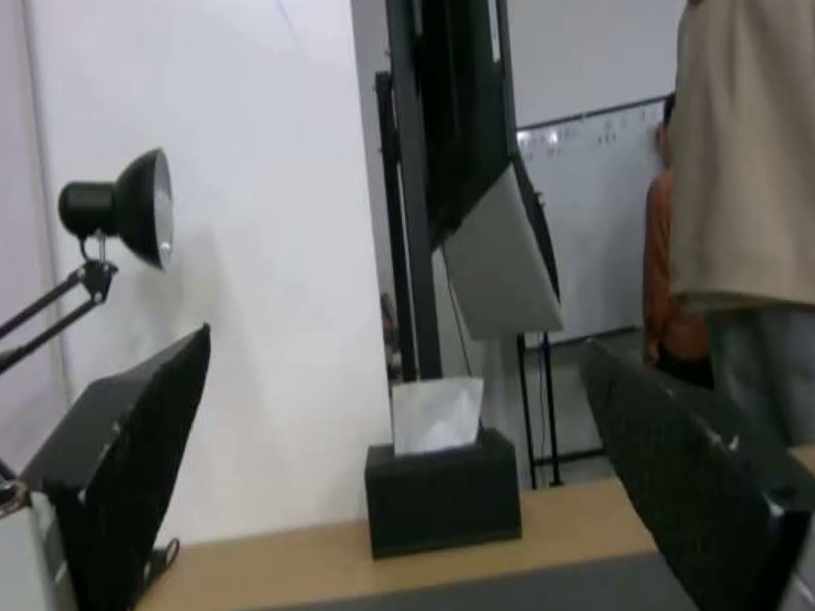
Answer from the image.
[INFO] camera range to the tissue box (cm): 63.8
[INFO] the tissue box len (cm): 19.8
